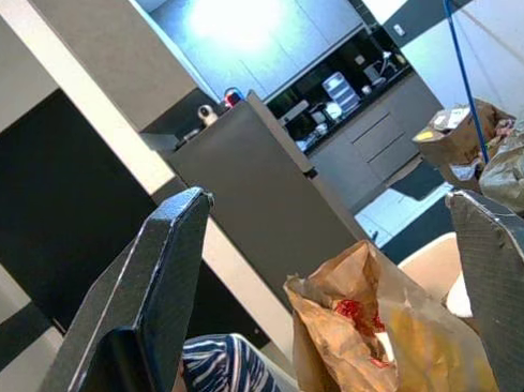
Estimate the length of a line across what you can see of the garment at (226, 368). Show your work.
True size ~ 16.7 cm
Edge pixels: (185, 368), (266, 368)
Size in pixels = 266 - 185 = 81 px
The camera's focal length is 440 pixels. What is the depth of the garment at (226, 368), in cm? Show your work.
Depth = focal length * true size / size in pixels = 440 * 16.7 / 81 = 90.7 cm
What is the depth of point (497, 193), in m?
1.394
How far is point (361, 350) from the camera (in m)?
0.470
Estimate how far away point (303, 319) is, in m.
0.528
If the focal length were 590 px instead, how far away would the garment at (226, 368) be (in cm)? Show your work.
Depth = focal length * true size / size in pixels = 590 * 16.7 / 81 = 121.6 cm
